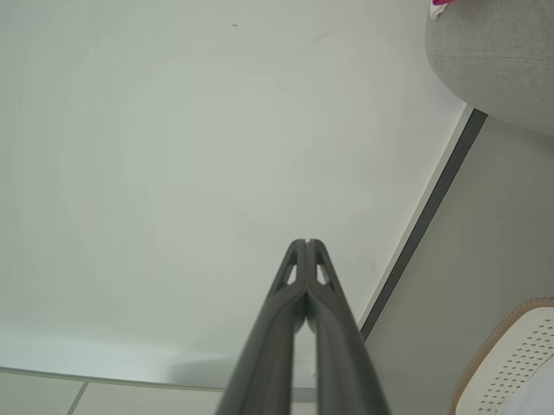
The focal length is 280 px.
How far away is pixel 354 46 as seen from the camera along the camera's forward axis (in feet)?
1.894

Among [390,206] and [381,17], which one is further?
[390,206]

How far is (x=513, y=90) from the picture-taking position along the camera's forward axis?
0.757 ft

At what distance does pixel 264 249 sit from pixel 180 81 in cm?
45.4

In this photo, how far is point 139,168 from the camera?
70.7cm

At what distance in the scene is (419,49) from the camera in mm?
572

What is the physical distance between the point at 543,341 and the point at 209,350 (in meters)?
0.999

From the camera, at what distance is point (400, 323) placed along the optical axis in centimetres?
82.2

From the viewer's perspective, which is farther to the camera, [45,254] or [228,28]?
[45,254]

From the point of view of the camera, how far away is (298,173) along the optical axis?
70.7 cm

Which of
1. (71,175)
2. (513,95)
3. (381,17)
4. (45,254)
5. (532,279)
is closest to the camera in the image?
(513,95)

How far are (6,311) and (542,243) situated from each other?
1451mm

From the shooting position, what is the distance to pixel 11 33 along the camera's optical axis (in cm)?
57.5

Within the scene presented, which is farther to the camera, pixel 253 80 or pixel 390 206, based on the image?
pixel 390 206

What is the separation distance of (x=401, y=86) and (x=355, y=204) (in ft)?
0.984

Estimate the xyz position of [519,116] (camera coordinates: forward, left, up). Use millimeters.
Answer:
(262, -248, 96)

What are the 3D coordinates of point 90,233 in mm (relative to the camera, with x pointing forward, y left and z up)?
(790, 491, -71)

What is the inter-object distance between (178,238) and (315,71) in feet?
1.790

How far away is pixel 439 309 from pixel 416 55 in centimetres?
60.3

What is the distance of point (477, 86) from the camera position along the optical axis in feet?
0.926

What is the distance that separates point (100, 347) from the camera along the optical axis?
101.4cm

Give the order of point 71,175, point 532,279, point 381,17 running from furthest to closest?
1. point 71,175
2. point 381,17
3. point 532,279

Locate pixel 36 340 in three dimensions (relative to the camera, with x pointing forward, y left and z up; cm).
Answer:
(99.2, 83.2, -45.8)
